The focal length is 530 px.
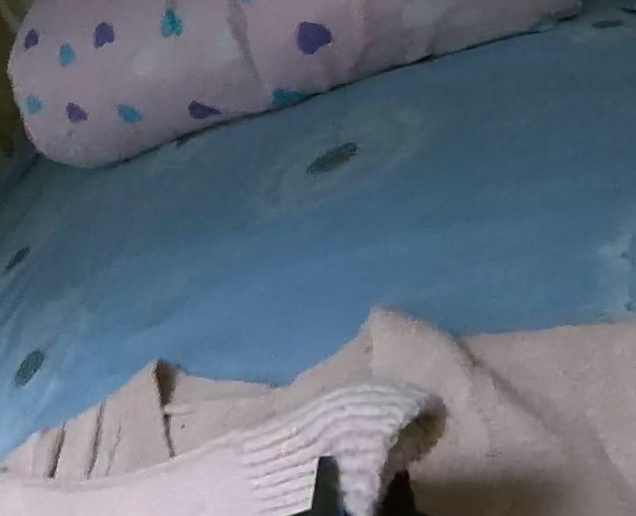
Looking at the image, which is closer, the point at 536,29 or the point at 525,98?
the point at 525,98

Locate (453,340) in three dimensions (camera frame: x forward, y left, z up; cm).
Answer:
(23.6, -6.2, -3.7)

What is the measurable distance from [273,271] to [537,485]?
0.256 m

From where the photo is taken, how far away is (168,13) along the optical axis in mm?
606

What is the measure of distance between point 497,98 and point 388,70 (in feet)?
0.642

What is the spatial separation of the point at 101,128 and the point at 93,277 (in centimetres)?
30.3

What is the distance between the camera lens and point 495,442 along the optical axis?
19.2 centimetres

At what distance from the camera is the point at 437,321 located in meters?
0.278

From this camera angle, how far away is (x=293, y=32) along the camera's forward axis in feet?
1.844

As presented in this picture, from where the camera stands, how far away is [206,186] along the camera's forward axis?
23.03 inches

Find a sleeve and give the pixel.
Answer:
(367, 429)

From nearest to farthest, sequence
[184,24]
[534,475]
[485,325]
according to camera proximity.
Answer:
[534,475] < [485,325] < [184,24]

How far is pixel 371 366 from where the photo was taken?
25.5cm

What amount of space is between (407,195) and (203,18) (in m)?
0.377

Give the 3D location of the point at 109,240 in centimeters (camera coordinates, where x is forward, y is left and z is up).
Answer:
(60.9, 25.1, 2.7)

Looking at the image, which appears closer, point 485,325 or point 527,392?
point 527,392

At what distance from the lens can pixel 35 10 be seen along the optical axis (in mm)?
731

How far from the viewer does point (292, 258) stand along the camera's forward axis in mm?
390
